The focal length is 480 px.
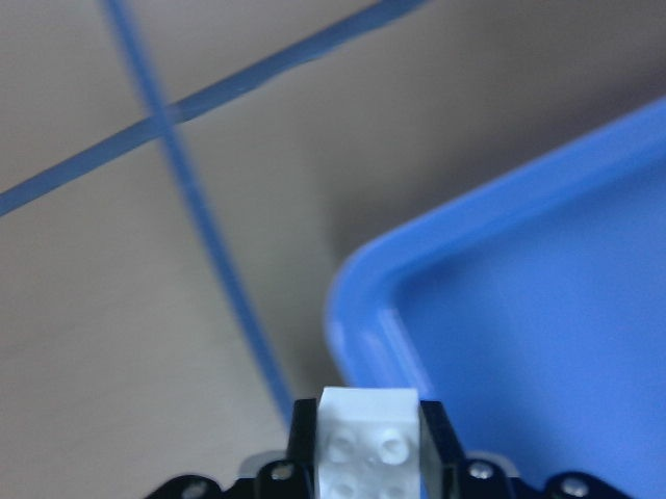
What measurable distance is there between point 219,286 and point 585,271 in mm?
170

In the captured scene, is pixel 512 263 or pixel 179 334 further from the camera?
pixel 179 334

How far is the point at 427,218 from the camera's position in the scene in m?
0.214

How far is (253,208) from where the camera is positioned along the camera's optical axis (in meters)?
0.225

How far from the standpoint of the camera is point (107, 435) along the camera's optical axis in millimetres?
255

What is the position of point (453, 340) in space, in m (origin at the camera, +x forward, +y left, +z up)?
(0.227, -0.055, -0.043)

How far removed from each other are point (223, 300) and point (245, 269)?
20 millimetres

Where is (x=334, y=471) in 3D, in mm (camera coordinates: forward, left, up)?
(141, 1, -66)

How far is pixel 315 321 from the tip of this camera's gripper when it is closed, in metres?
0.078

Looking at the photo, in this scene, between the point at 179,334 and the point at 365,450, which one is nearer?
the point at 365,450

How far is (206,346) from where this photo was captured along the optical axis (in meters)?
0.241

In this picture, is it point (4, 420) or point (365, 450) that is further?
point (4, 420)

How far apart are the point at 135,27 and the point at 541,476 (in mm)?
286

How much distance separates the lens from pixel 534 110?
20.6 centimetres

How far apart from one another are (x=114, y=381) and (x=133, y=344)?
24 millimetres

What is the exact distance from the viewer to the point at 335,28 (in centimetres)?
20.9

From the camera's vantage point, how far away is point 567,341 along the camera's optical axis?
0.222 m

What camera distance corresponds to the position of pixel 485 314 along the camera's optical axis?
0.224 m

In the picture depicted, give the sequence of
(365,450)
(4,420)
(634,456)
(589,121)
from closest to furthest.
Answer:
(365,450) < (589,121) < (634,456) < (4,420)

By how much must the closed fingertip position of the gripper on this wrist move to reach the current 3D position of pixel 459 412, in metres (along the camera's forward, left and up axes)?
(0.073, -0.047, -0.021)

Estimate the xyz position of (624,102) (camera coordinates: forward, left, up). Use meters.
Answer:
(0.203, -0.122, 0.062)

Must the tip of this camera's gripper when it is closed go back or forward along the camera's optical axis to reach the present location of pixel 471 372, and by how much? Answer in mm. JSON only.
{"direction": "forward", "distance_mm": 69}

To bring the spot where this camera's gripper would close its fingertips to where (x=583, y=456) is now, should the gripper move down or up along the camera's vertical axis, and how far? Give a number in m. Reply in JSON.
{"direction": "down", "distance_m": 0.042}

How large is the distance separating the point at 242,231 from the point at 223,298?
0.035 meters

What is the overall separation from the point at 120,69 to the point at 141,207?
0.210ft

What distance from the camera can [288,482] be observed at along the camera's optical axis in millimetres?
108

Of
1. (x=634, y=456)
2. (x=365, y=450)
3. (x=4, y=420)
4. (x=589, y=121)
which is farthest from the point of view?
(x=4, y=420)
